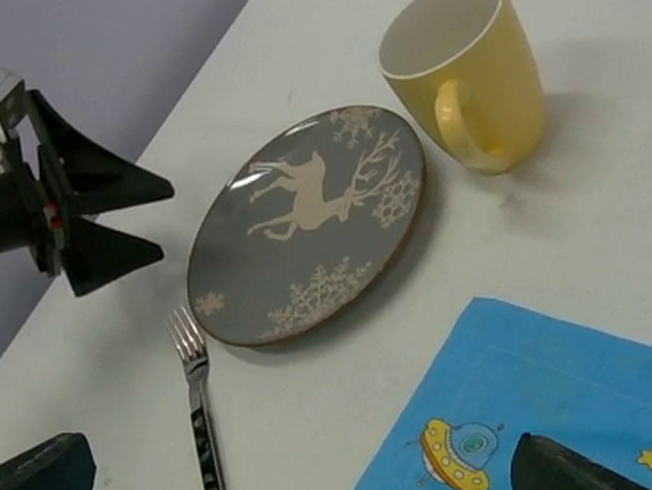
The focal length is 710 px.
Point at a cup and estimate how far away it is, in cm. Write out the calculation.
Location: (456, 58)
Endpoints: (413, 117), (526, 41)
Span in the image = √((526 − 413)² + (117 − 41)²) = 136 px
Real span ≈ 7.5 cm
Distance = focal length × real span ÷ span in the image = 710 × 7.5 ÷ 136 = 39.2 cm
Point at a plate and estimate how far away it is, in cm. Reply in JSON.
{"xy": [313, 217], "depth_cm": 54.3}
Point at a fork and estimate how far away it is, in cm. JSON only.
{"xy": [186, 335], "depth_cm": 57.4}
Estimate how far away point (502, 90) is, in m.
0.404
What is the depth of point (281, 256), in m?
0.541
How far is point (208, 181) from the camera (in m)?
0.672
